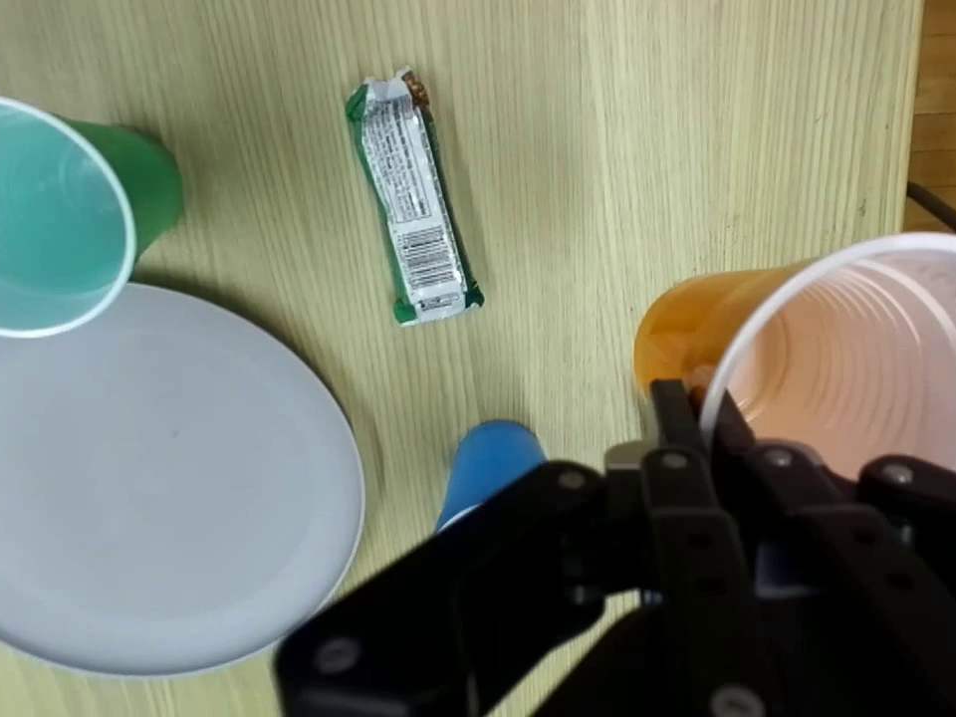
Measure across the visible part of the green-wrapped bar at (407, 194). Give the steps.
Physical size ≈ 13.3 cm
Edge pixels: (375, 78), (442, 319)
Apparent size = √((442 − 375)² + (319 − 78)²) = 250 px
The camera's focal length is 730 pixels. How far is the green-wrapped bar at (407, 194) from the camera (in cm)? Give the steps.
Distance = focal length × physical size / apparent size = 730 × 13.3 / 250 = 38.8 cm
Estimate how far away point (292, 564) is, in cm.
47.9
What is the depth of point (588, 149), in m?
0.418
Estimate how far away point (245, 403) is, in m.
0.437
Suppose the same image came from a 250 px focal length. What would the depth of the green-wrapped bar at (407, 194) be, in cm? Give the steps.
Distance = focal length × physical size / apparent size = 250 × 13.3 / 250 = 13.3 cm
